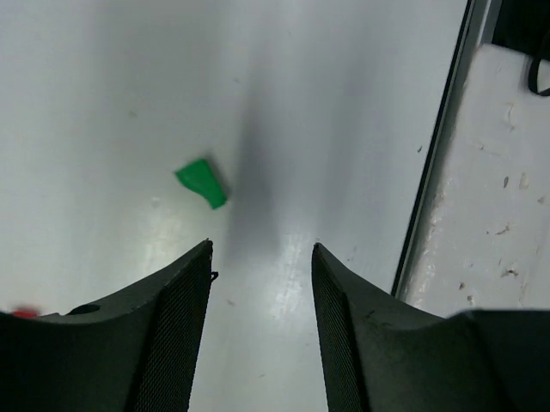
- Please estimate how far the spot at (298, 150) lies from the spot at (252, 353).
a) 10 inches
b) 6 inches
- b) 6 inches
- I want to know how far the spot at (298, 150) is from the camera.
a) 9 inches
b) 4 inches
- a) 9 inches
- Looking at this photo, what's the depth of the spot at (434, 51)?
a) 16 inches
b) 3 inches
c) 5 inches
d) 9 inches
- d) 9 inches
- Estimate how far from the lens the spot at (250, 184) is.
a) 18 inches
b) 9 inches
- b) 9 inches
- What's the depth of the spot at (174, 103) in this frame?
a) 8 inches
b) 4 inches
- a) 8 inches
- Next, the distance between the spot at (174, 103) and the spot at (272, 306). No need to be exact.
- 6 inches
